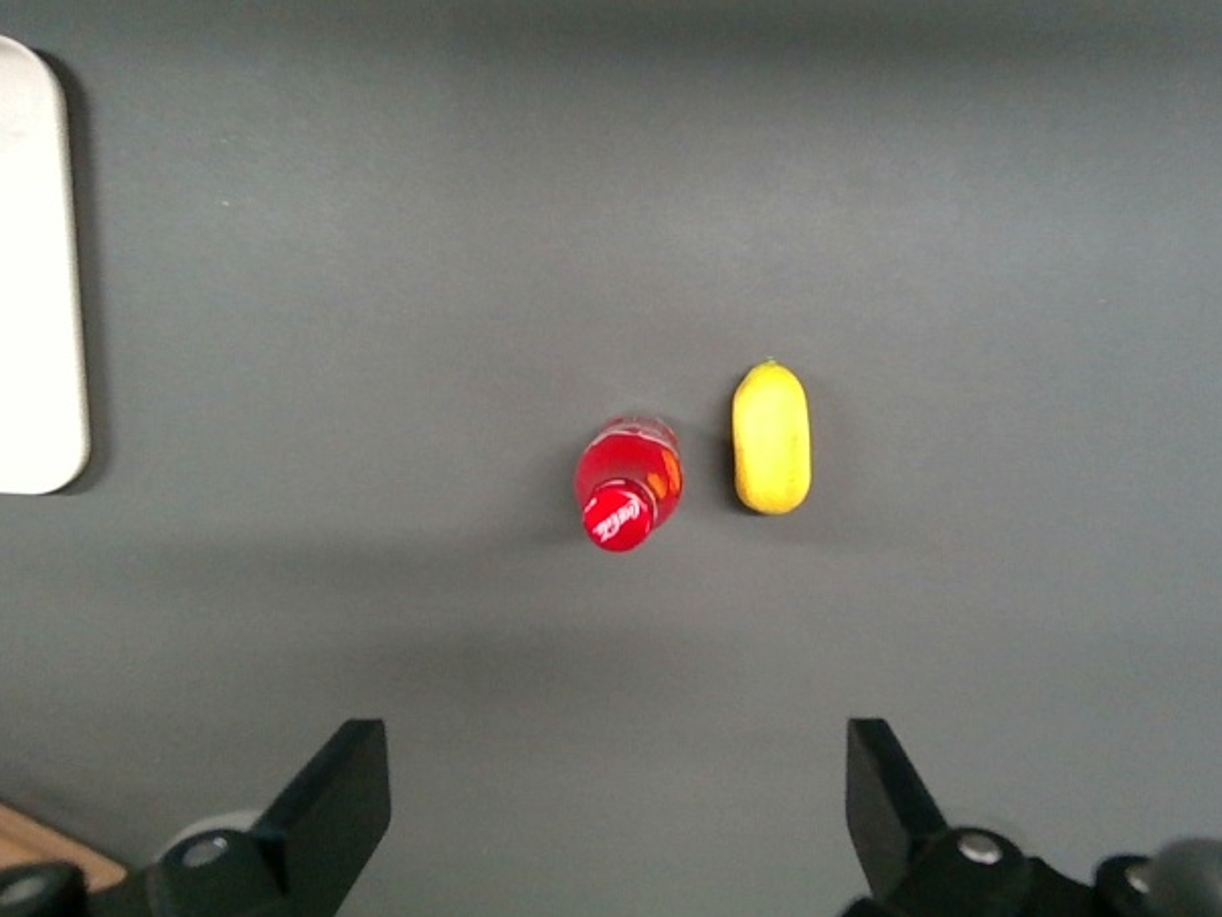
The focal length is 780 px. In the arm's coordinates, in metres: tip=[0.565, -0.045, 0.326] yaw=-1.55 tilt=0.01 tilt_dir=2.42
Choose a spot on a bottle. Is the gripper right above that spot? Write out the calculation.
Bottle: pixel (632, 482)
Going straight down, the gripper lands at: (636, 550)
Error right in the picture ≈ -0.002 m
Error up in the picture ≈ 0.024 m
Picture right, in the arm's axes = (cos(yaw), sin(yaw)) = (cos(-1.55), sin(-1.55)) = (0.021, -1.000)
Picture up, in the arm's axes = (-sin(yaw), cos(yaw)) = (1.000, 0.021)
Move = error right × picture right + error up × picture up = -0.002 × (0.021, -1.000) + 0.024 × (1.000, 0.021) = (0.024, 0.003) m
Target = tip + move = (0.565, -0.045) + (0.024, 0.003) = (0.589, -0.042) m
Length of the move = √(0.024² + 0.003²) = 0.024 m
Lined up (within 0.02 m)? 0.024 ≥ 0.02, so no
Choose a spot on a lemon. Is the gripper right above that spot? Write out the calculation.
Lemon: pixel (769, 442)
Going straight down, the gripper lands at: (636, 550)
Error right in the picture ≈ 0.071 m
Error up in the picture ≈ 0.027 m
Picture right, in the arm's axes = (cos(yaw), sin(yaw)) = (cos(-1.55), sin(-1.55)) = (0.021, -1.000)
Picture up, in the arm's axes = (-sin(yaw), cos(yaw)) = (1.000, 0.021)
Move = error right × picture right + error up × picture up = 0.071 × (0.021, -1.000) + 0.027 × (1.000, 0.021) = (0.028, -0.070) m
Target = tip + move = (0.565, -0.045) + (0.028, -0.070) = (0.593, -0.115) m
Length of the move = √(0.028² + (-0.070)²) = 0.075 m
Lined up (within 0.02 m)? 0.075 ≥ 0.02, so no
